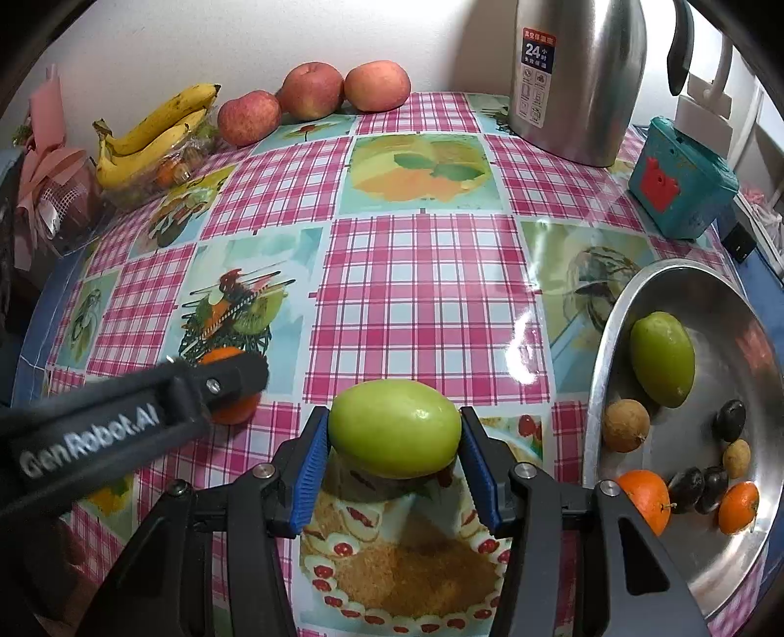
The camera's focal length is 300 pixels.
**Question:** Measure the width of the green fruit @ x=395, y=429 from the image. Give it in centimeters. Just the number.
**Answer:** 4.9

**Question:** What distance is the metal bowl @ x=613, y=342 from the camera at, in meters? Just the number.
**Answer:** 0.105

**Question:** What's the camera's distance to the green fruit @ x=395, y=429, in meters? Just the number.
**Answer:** 0.098

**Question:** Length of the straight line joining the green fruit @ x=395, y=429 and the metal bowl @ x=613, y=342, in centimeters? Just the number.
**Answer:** 10.0

